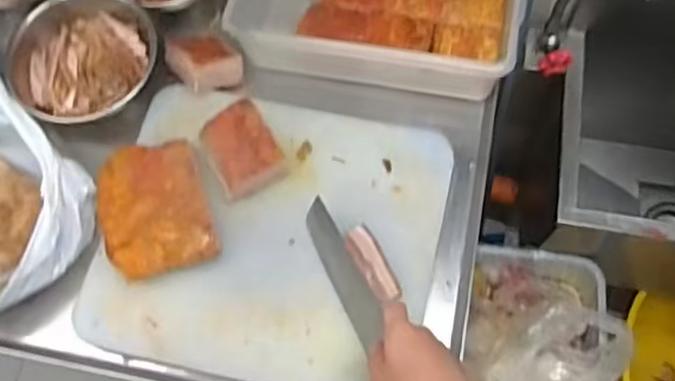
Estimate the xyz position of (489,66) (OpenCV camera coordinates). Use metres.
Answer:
(0.182, -0.149, 0.803)

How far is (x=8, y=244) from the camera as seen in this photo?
75.5 centimetres

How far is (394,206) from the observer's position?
0.789m

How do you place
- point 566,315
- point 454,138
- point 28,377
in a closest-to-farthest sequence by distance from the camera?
point 454,138 → point 566,315 → point 28,377

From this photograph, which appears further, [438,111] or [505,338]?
[505,338]

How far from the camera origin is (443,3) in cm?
87.0

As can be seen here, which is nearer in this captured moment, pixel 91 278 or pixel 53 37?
pixel 91 278

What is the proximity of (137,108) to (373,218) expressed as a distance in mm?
384

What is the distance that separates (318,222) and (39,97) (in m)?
0.396

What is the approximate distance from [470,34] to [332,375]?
1.486 ft

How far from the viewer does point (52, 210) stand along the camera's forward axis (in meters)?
0.758

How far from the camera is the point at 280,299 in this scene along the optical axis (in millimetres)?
772

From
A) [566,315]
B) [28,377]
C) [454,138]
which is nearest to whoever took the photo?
[454,138]

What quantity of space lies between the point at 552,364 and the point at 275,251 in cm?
51.6

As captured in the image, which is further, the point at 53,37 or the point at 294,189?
the point at 53,37

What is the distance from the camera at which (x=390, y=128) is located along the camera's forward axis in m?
0.842

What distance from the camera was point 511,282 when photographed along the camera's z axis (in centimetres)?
115.3

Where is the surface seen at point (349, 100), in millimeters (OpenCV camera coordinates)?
(16, -120, 895)

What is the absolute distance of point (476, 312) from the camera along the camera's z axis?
112.5 cm

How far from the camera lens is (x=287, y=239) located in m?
0.783

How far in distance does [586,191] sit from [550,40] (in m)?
0.478

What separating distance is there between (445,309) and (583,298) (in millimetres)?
494

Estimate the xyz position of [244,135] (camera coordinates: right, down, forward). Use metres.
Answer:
(-0.109, -0.064, 0.785)
